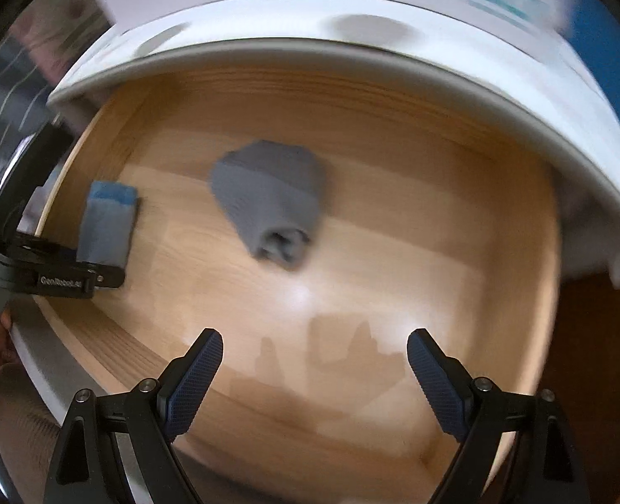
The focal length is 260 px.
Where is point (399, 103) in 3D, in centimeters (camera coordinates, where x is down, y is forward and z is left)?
(-11.9, 17.0, -7.0)

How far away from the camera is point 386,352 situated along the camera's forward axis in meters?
0.156

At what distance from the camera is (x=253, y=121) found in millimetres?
212

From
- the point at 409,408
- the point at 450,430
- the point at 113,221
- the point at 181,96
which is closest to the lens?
the point at 450,430

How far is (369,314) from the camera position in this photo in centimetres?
16.3

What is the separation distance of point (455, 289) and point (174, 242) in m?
0.221

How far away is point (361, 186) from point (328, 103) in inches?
3.47

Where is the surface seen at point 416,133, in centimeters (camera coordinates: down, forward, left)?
(-10.3, 19.0, -9.0)

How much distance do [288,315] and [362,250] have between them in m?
0.067

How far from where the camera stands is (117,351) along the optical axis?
16.1 cm

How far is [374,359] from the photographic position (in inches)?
6.14

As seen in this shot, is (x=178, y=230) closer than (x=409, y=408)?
No

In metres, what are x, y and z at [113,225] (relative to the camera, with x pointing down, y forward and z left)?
(-0.026, 0.182, 0.179)

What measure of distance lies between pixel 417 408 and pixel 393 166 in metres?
0.183

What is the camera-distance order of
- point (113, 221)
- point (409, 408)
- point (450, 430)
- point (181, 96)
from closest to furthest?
1. point (450, 430)
2. point (409, 408)
3. point (113, 221)
4. point (181, 96)

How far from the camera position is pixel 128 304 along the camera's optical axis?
0.598ft

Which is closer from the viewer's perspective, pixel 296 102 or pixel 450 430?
pixel 450 430

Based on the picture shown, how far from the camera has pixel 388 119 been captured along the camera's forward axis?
19.2 centimetres

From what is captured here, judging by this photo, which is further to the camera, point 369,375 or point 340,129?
point 340,129

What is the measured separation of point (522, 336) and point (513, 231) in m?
0.080

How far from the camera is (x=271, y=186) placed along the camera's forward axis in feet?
0.499

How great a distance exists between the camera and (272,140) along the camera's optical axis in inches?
8.01

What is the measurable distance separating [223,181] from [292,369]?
132 millimetres
